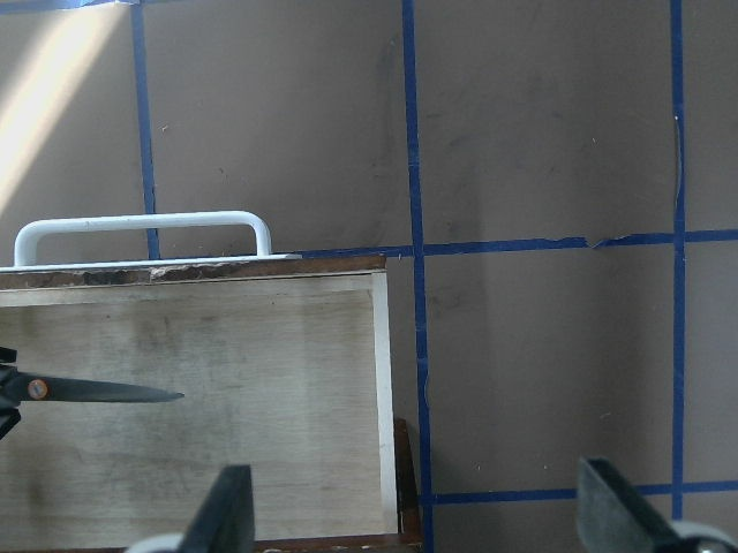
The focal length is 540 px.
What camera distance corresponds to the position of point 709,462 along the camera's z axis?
0.503m

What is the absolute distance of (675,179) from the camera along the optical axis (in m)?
0.480

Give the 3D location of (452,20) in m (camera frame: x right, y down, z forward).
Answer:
(0.073, -0.228, 0.472)

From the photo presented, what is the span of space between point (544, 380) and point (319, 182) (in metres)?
0.277

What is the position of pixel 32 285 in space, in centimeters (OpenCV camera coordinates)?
(-20.0, 0.4, 31.6)

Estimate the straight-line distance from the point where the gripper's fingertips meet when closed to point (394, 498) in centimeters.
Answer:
19.0

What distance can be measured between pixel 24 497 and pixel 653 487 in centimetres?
53.4

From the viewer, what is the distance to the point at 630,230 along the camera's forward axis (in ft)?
1.593

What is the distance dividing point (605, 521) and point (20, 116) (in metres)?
0.561

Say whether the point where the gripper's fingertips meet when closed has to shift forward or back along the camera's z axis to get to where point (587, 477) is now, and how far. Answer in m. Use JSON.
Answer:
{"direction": "back", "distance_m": 0.023}

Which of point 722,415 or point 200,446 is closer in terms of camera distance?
point 200,446

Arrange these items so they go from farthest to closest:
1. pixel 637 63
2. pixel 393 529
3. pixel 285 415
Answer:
pixel 637 63 > pixel 285 415 > pixel 393 529

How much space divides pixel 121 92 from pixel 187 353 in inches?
10.30

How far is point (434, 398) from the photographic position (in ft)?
1.649

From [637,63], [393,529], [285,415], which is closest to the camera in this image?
[393,529]

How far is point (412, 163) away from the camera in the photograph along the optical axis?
48.4 centimetres

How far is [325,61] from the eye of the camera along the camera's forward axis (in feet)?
1.567

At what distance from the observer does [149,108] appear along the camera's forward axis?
0.485 metres

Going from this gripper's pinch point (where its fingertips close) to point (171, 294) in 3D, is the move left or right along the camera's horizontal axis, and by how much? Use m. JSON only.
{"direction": "left", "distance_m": 0.140}

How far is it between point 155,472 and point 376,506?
0.524ft

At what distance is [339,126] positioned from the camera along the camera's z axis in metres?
0.482

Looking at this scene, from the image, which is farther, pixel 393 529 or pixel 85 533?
pixel 85 533

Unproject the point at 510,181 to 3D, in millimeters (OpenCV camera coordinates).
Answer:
(126, -88, 484)

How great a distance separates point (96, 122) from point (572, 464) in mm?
544

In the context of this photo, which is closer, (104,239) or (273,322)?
(273,322)

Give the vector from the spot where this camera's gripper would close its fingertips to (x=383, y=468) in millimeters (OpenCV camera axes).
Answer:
(-4, 61, 174)

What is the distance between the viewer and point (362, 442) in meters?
0.380
